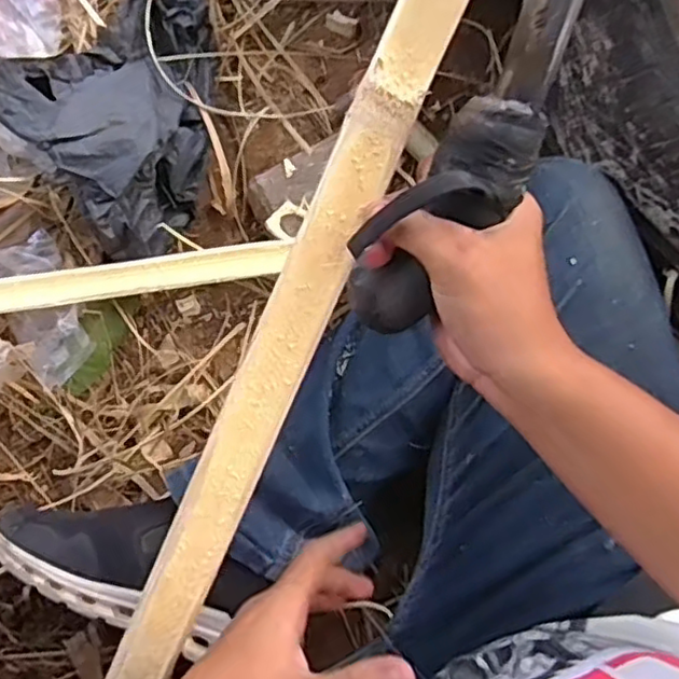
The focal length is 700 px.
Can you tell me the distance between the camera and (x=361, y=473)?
0.577 meters

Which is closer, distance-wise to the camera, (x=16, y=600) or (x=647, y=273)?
(x=647, y=273)

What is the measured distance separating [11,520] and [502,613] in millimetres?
380

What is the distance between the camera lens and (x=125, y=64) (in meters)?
0.618

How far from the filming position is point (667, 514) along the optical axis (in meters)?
0.356

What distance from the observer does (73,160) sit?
0.559m

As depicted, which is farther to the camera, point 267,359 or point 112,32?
point 112,32

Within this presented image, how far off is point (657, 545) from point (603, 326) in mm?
195

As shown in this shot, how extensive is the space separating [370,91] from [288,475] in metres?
0.322

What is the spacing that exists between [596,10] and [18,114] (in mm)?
472

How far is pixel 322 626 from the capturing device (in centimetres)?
62.3

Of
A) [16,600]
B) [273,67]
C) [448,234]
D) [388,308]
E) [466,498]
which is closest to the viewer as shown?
[448,234]

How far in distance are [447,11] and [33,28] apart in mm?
452

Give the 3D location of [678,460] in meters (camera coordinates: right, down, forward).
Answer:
(0.152, 0.054, 0.351)

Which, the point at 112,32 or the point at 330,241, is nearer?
the point at 330,241

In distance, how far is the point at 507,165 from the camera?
1.066ft

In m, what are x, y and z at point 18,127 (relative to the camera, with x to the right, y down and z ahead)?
(-0.280, -0.186, 0.574)

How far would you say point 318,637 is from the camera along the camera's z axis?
0.619m

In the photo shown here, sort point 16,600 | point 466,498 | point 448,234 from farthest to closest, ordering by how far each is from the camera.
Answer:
point 16,600
point 466,498
point 448,234

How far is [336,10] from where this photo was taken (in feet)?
2.268

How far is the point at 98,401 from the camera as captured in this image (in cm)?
61.6

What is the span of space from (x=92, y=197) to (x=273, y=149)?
7.22 inches

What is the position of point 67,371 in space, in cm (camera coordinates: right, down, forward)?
(-24.7, 2.8, 61.2)
